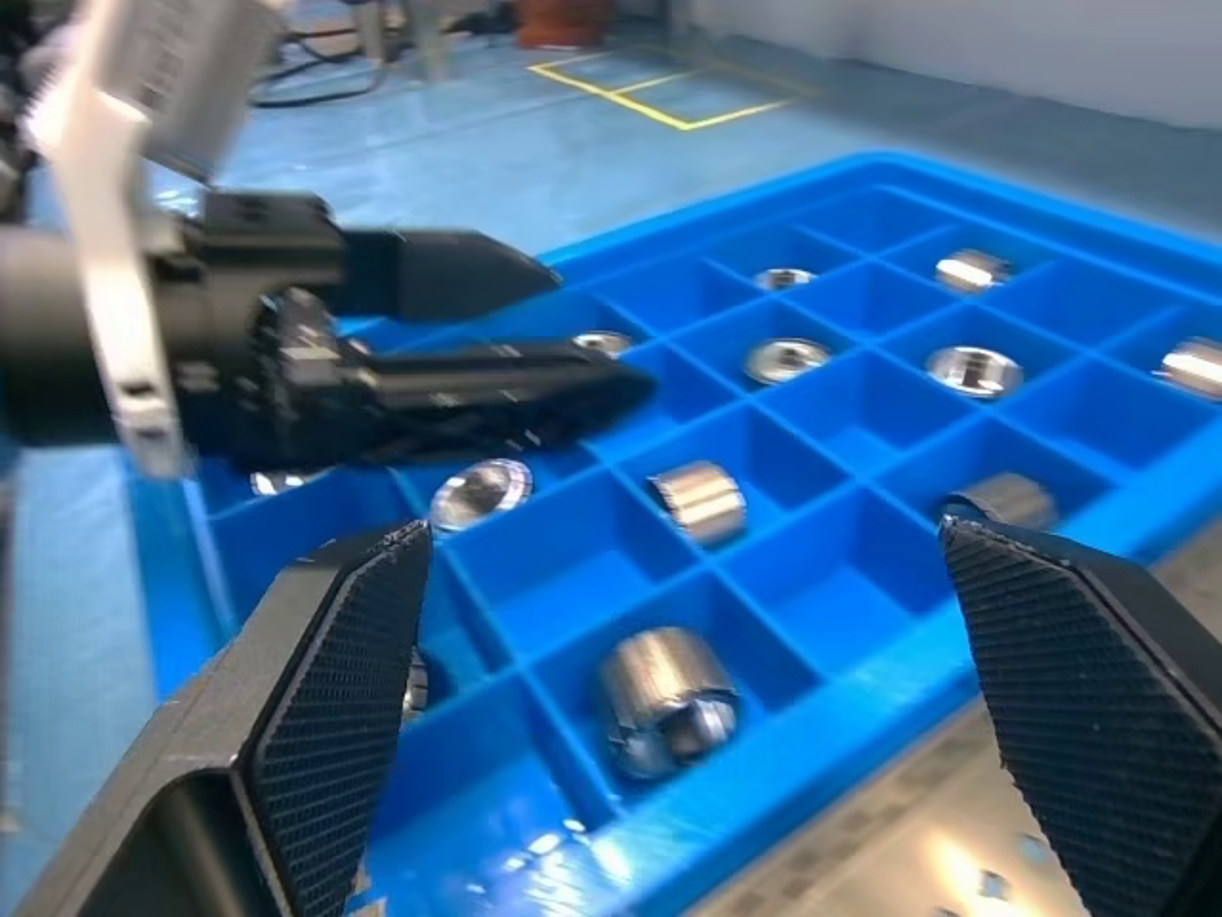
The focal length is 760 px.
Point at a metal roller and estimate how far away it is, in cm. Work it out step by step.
Pixel: (669, 692)
Endpoints: (605, 723), (725, 674)
Apparent span = √((725 − 605)² + (723 − 674)²) = 130 px
Actual span ≈ 3.0 cm
Depth = focal length × actual span / apparent span = 760 × 3.0 / 130 = 17.5 cm
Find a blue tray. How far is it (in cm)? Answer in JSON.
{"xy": [825, 610], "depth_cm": 21.9}
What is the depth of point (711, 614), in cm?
20.1
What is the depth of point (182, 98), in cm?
14.2
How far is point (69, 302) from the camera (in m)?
0.15
